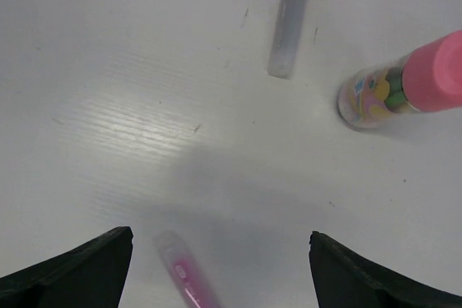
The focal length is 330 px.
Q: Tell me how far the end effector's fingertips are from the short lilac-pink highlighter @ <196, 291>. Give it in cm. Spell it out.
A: fifteen centimetres
